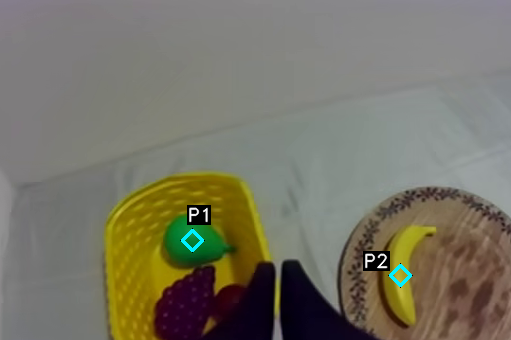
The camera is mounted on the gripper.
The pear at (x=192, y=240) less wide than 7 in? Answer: yes
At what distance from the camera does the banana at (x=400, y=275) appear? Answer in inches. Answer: 17.4
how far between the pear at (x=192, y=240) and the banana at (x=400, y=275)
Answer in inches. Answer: 10.9
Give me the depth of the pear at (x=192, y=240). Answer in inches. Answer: 19.0
